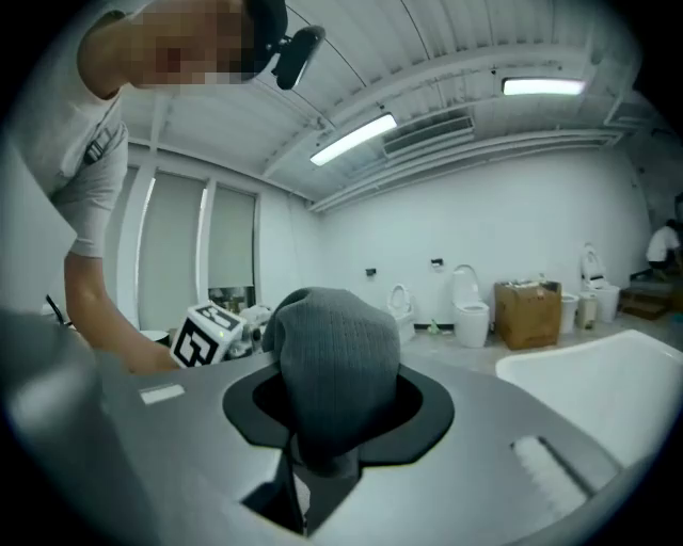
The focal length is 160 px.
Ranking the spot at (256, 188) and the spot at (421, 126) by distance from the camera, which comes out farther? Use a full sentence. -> Between the spot at (256, 188) and the spot at (421, 126), the more distant from the lens is the spot at (256, 188).
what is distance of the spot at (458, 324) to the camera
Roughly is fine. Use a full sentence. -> In camera coordinates, the spot at (458, 324) has a depth of 1.6 m.
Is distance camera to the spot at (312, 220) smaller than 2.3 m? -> no
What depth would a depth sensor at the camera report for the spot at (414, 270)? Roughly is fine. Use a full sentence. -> The depth of the spot at (414, 270) is 2.4 m.
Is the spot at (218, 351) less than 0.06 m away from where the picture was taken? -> no
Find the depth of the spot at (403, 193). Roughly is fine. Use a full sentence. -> By my estimate, the spot at (403, 193) is 2.5 m from the camera.
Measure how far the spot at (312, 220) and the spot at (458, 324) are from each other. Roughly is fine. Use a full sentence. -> The spot at (312, 220) and the spot at (458, 324) sit about 3.1 m from each other.
